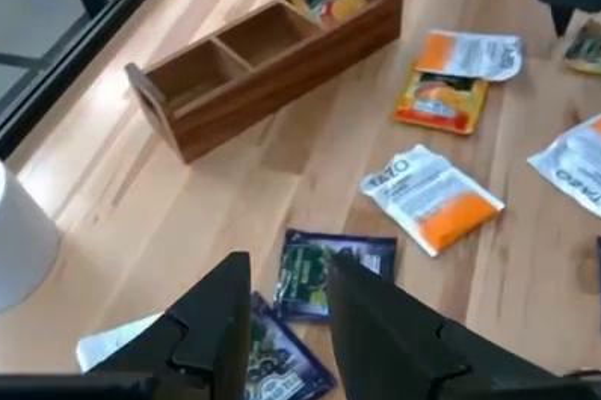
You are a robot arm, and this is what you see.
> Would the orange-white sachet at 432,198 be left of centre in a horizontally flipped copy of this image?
Yes
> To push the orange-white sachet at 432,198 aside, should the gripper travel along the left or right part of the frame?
Right
